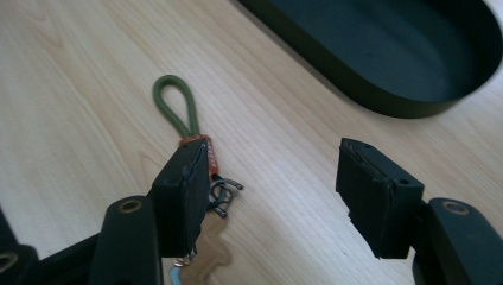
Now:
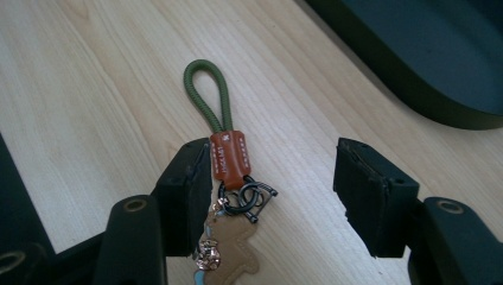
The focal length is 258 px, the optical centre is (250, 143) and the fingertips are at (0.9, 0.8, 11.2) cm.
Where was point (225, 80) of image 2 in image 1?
[192, 91]
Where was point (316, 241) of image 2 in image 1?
[283, 230]
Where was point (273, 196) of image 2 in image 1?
[240, 190]
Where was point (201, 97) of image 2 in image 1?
[169, 109]
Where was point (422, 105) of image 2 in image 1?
[369, 101]
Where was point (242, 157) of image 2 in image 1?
[210, 158]
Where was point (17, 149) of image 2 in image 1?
out of view
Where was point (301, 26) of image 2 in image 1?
[258, 41]
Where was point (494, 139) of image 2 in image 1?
[431, 125]
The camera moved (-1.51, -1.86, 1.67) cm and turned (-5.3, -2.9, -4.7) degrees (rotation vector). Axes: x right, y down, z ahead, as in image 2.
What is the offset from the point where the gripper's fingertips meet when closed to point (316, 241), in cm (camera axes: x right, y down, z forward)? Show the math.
Match in image 1: (283, 230)
Lens distortion: small
With the camera's turn undone = (283, 230) rotated by (5.3, 2.9, 4.7) degrees = (289, 208)
Disparity in y = 208 - 241 = -33 px
Pixels from centre = 208 - 143 = 65 px
Depth = (focal length · move down - pixels from centre · move ahead) / disparity = (258 · (-1.86) - 65 · 1.67) / (-33) = (-479.88 - 108.55) / (-33) = -588.43 / (-33) = 17.8 cm
Right of the camera = (x - centre x) · depth / focal length = (316 - 250) · 17.8 / 258 = 4.6 cm
Down from the camera = (y - centre y) · depth / focal length = (241 - 143) · 17.8 / 258 = 6.8 cm
Offset = (right, down, depth) - fingertips = (4.6, 6.8, 17.8) - (0.9, 0.8, 11.2) = (3.7, 6.0, 6.6) cm
Is that point where the fingertips would close? no
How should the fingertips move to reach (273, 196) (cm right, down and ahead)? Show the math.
Match in image 1: (240, 190)
Lens distortion: small
With the camera's turn undone = (240, 190) rotated by (5.3, 2.9, 4.7) degrees = (250, 165)
Disparity in y = 165 - 196 = -31 px
Pixels from centre = 165 - 143 = 22 px
Depth = (focal length · move down - pixels from centre · move ahead) / disparity = (258 · (-1.86) - 22 · 1.67) / (-31) = (-479.88 - 36.74) / (-31) = -516.62 / (-31) = 16.7 cm
Right of the camera = (x - centre x) · depth / focal length = (273 - 250) · 16.7 / 258 = 1.5 cm
Down from the camera = (y - centre y) · depth / focal length = (196 - 143) · 16.7 / 258 = 3.4 cm
Offset = (right, down, depth) - fingertips = (1.5, 3.4, 16.7) - (0.9, 0.8, 11.2) = (0.6, 2.6, 5.5) cm
Is that point where the fingertips would close? no
